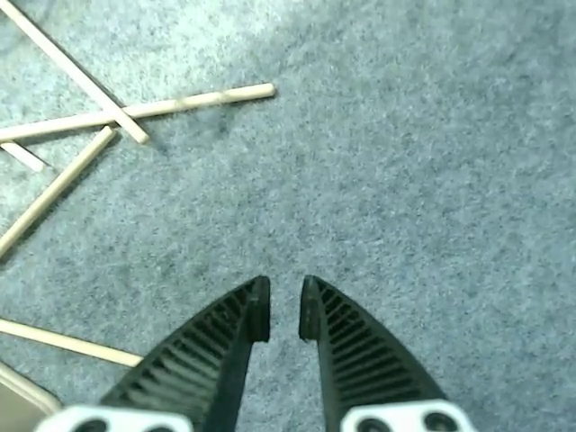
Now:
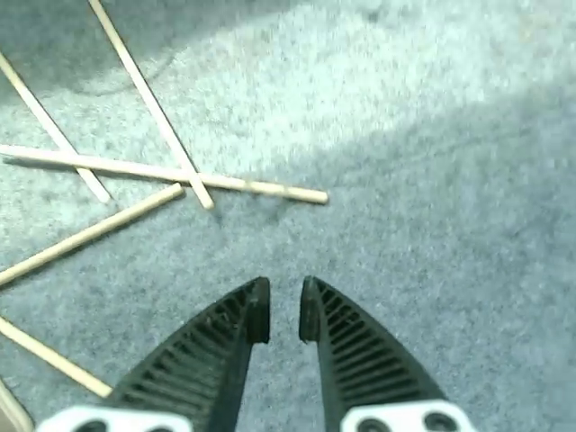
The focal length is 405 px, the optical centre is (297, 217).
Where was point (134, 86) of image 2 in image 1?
[27, 36]
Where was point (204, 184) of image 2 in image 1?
[134, 117]
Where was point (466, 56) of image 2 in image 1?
out of view
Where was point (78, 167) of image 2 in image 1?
[2, 143]
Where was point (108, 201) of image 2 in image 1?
[43, 168]
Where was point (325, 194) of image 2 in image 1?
[271, 85]
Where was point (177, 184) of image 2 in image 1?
[107, 128]
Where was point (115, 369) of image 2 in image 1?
[113, 330]
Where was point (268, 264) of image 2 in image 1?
[230, 181]
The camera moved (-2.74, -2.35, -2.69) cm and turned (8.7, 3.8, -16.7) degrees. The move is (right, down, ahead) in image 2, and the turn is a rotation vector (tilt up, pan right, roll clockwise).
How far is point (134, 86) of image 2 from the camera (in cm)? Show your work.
Match in image 1: (27, 36)
Lens distortion: small
Corrected for the turn = (27, 36) rotated by (-8.7, -3.8, 16.7) degrees = (61, 29)
Parallax in x = 61 - 134 = -73 px
Pixels from centre = 61 - 297 = -236 px
Depth = (focal length * move right - pixels from centre * move ahead) / parallax = (405 * (-2.74) - (-236) * (-2.69)) / (-73) = (-1109.7 - 634.84) / (-73) = -1744.54 / (-73) = 23.9 cm
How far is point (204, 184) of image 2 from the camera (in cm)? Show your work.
Match in image 1: (134, 117)
Lens distortion: small
Corrected for the turn = (134, 117) rotated by (-8.7, -3.8, 16.7) degrees = (135, 132)
Parallax in x = 135 - 204 = -69 px
Pixels from centre = 135 - 297 = -162 px
Depth = (focal length * move right - pixels from centre * move ahead) / parallax = (405 * (-2.74) - (-162) * (-2.69)) / (-69) = (-1109.7 - 435.78) / (-69) = -1545.48 / (-69) = 22.4 cm
